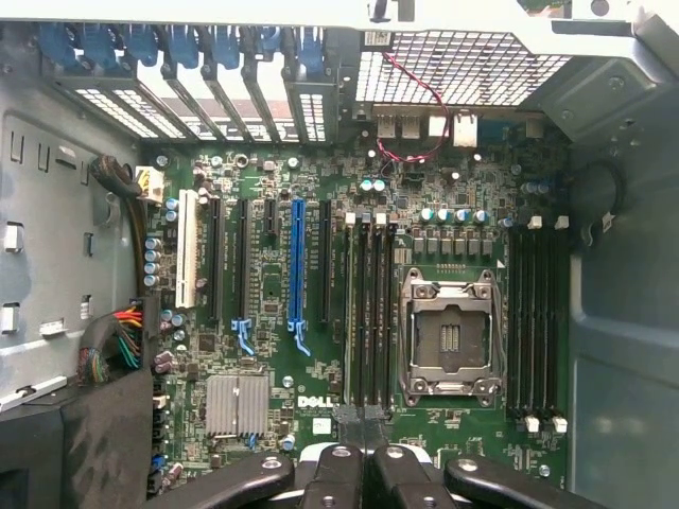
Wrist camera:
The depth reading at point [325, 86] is 215mm.
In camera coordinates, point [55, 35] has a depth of 197mm.
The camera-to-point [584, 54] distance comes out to 187mm.
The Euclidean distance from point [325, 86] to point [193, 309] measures 192mm.
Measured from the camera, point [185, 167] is 320mm away.
